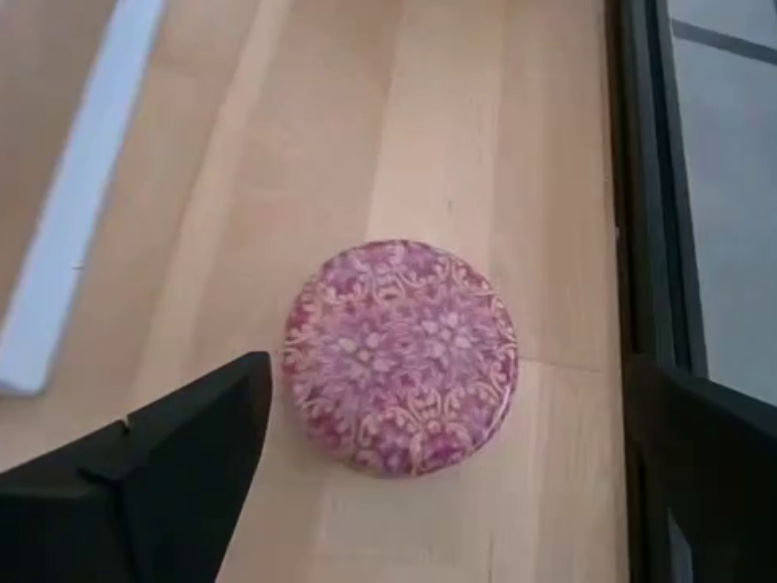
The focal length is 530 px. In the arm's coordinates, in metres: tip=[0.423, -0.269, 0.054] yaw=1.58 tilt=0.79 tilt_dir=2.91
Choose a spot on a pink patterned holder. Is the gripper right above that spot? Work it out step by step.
Pink patterned holder: pixel (400, 357)
Where the gripper would land: (421, 404)
Error right in the image ≈ -0.006 m
Error up in the image ≈ 0.012 m
Image right, in the arm's axes = (cos(yaw), sin(yaw)) = (cos(1.58), sin(1.58)) = (-0.009, 1.000)
Image up, in the arm's axes = (-sin(yaw), cos(yaw)) = (-1.000, -0.009)
Move = error right * image right + error up * image up = -0.006 * (-0.009, 1.000) + 0.012 * (-1.000, -0.009) = (-0.012, -0.006) m
Target = tip + move = (0.423, -0.269) + (-0.012, -0.006) = (0.411, -0.275) m
Distance to move = sqrt((-0.012)^2 + (-0.006)^2) = 0.013 m
Lined up (within 0.02 m)? 0.013 < 0.02, so yes
